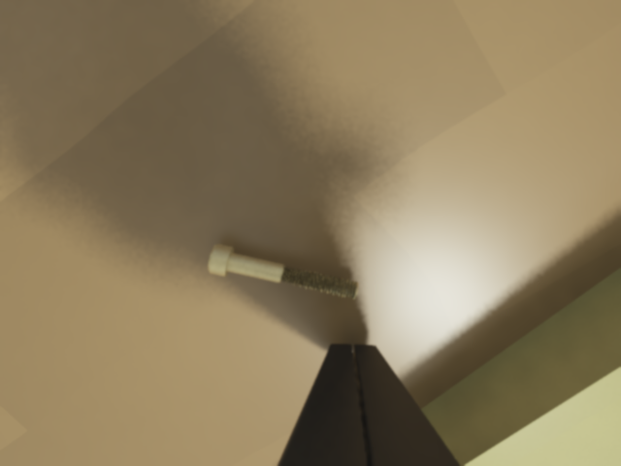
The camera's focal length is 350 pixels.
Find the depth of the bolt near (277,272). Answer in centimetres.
Roughly 8.9 centimetres.
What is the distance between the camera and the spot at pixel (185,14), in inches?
The spot at pixel (185,14) sits about 3.0 inches away.
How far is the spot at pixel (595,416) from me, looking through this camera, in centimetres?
That's 10.6 centimetres.
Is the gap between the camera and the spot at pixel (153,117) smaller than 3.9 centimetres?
No
